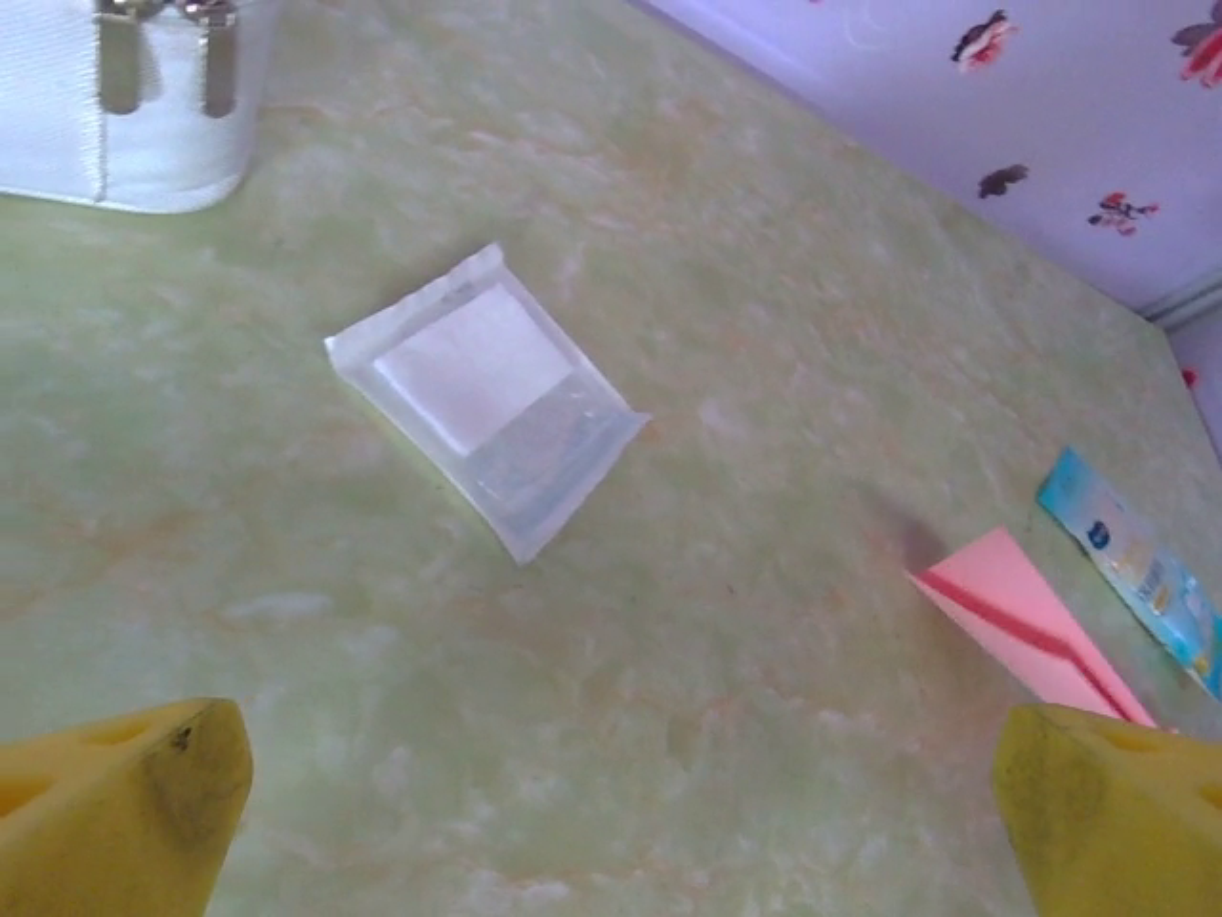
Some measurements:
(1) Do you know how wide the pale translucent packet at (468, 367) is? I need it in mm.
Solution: 107mm.
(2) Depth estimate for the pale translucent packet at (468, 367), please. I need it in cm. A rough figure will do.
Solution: 30cm.
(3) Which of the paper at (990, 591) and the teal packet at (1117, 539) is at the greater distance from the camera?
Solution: The teal packet.
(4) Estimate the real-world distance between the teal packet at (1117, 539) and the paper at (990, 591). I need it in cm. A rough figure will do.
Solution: 23cm.
